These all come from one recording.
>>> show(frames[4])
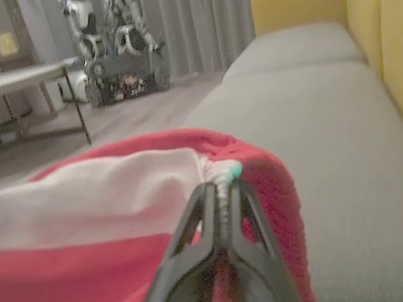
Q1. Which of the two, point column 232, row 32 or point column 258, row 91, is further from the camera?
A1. Point column 232, row 32.

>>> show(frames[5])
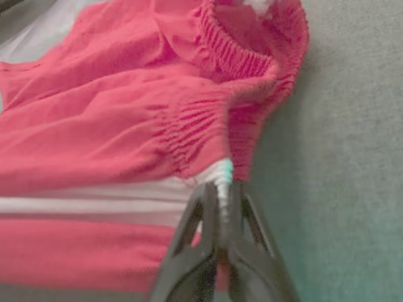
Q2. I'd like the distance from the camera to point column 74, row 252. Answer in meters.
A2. 0.14 m.

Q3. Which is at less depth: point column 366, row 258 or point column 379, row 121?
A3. Point column 366, row 258.

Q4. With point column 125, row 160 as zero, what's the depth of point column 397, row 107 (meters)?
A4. 0.03 m.

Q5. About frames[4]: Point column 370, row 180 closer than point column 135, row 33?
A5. Yes.

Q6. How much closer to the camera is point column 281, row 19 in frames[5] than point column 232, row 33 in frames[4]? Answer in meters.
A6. 3.37 m.

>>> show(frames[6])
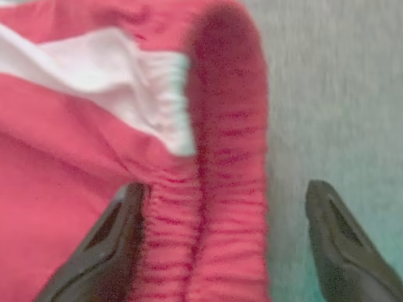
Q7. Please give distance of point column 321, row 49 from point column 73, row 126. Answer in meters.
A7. 0.09 m.

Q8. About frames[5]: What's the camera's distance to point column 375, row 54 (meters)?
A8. 0.20 m.

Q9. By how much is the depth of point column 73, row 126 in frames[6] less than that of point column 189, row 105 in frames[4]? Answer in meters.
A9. 2.57 m.

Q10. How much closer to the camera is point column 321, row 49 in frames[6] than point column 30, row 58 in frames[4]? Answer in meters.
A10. 2.98 m.

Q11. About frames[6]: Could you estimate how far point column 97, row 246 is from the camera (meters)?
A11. 0.08 m.

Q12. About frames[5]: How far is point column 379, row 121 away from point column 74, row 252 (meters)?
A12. 0.13 m.

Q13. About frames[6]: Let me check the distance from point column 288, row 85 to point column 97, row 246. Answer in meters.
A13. 0.08 m.

